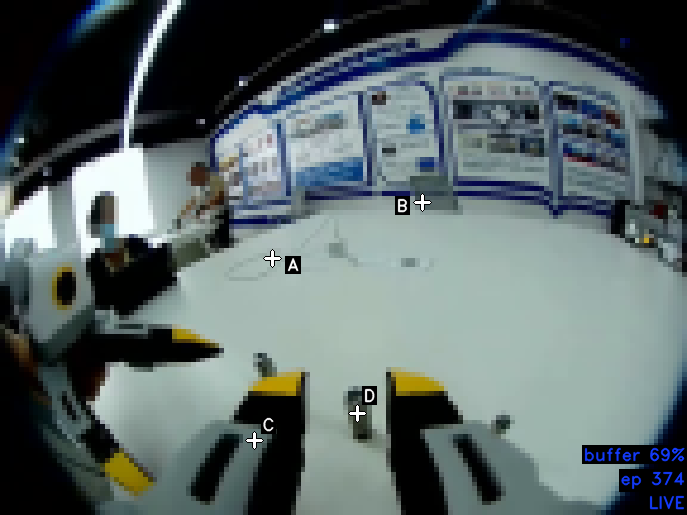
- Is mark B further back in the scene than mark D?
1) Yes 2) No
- 1
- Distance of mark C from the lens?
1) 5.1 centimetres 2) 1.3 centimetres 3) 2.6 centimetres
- 1
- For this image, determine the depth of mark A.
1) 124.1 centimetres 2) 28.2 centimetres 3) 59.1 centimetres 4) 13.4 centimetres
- 3
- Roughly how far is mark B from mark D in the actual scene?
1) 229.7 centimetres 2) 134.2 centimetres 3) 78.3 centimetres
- 2
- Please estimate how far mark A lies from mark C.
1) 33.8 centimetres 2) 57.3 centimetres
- 2
